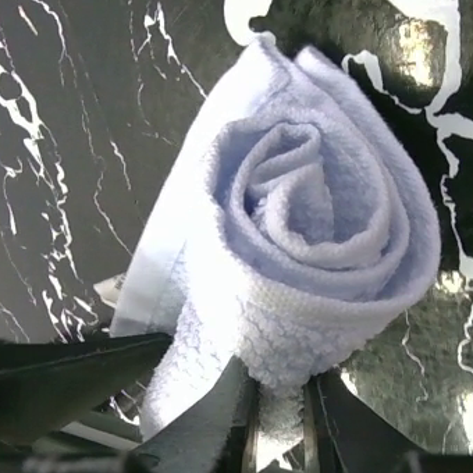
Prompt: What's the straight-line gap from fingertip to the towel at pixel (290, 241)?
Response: 44 mm

